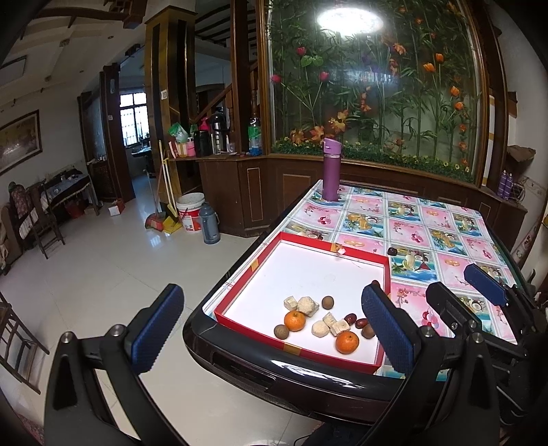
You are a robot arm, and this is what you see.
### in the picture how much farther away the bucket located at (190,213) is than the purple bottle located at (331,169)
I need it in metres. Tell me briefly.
By about 1.21 m.

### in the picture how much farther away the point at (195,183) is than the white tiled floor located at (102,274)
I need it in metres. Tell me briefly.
By about 0.81 m.

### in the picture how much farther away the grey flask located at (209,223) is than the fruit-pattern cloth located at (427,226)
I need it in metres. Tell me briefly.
By about 1.21 m.

